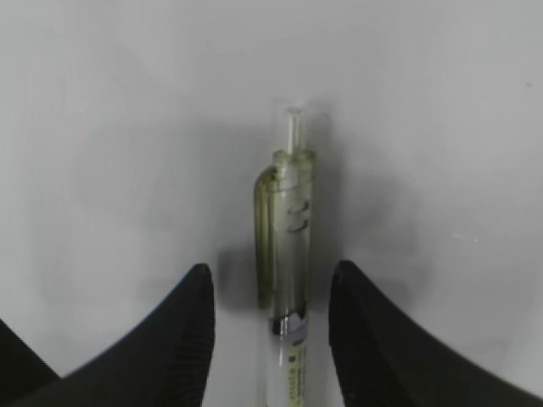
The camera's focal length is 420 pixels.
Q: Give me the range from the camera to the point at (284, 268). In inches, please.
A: 4.4 in or so.
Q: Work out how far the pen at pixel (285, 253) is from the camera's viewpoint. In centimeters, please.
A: 10.9 cm from the camera.
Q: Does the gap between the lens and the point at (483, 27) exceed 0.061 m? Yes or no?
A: yes
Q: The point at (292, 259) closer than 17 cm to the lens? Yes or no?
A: yes
